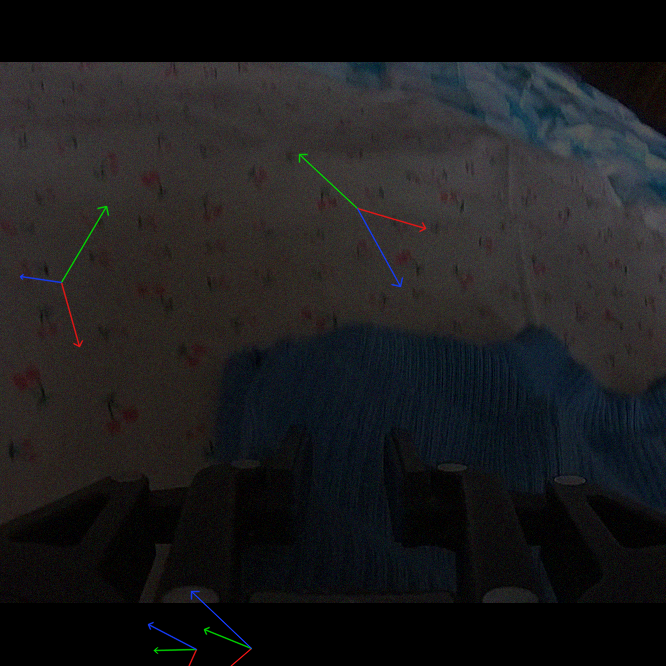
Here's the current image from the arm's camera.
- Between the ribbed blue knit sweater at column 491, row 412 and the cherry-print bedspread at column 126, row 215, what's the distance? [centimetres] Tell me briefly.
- I get 20.4 centimeters.
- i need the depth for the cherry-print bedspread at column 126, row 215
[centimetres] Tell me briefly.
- About 26.3 centimeters from the camera.
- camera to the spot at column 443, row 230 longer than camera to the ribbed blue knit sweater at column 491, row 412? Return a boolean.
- True
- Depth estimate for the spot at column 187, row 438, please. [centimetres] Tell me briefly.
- 19.3 centimeters.
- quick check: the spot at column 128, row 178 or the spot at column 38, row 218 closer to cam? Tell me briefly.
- Going with the spot at column 38, row 218.
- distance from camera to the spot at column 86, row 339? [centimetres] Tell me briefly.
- 20.4 centimeters from the camera.
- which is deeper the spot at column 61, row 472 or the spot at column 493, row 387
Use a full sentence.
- The spot at column 493, row 387 is the more distant one.
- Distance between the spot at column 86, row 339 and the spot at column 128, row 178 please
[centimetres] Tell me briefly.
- Around 11.6 centimeters.
